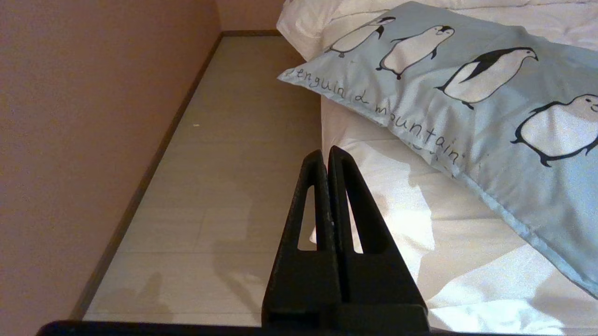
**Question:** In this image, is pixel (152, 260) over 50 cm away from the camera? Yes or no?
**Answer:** yes

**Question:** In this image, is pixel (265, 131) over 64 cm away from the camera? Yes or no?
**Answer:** yes

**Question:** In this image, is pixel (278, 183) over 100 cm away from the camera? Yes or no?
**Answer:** yes

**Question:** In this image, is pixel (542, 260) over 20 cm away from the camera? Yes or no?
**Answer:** yes

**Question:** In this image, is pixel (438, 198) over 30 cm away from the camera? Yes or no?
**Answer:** yes

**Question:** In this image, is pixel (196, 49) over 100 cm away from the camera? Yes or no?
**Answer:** yes

